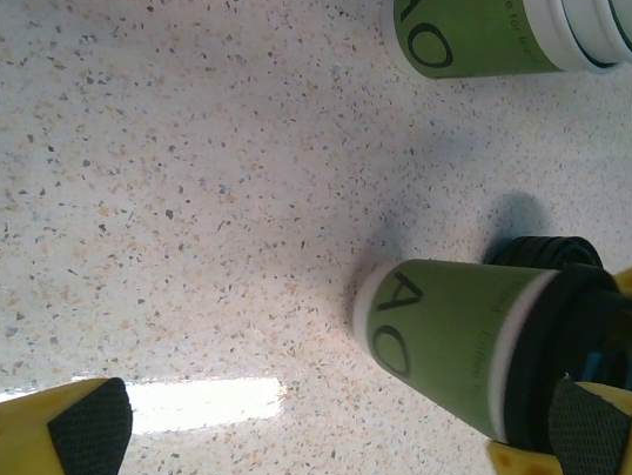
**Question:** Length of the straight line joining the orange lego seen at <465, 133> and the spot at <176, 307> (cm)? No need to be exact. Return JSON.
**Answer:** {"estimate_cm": null}

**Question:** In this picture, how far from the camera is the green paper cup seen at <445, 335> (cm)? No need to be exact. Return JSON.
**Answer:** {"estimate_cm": 19}

